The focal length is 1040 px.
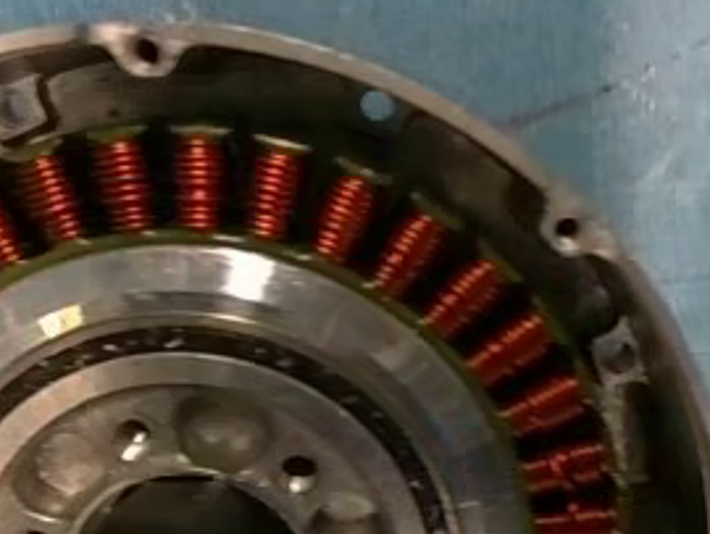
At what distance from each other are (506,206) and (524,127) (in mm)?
12

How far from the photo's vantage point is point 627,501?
99mm

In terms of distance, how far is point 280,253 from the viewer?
0.310ft

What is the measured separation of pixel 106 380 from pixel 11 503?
15 mm

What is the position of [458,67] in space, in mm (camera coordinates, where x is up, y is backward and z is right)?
(20, -106, 10)

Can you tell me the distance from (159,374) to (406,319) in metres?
0.023

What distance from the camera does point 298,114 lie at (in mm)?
100

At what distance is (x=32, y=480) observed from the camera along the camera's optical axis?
9.8 centimetres

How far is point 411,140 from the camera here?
9.9 centimetres

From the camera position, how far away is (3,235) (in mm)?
96

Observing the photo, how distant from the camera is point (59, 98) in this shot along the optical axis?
100mm

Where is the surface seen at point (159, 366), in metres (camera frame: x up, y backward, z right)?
(-0.009, -0.096, -0.018)

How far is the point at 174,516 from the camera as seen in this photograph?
9.1cm

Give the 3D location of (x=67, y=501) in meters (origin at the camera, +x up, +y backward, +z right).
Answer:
(-0.022, -0.098, -0.027)

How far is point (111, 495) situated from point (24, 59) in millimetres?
41

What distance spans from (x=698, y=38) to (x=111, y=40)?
0.056 m

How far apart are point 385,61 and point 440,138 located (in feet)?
0.040

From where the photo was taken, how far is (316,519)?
0.316 feet
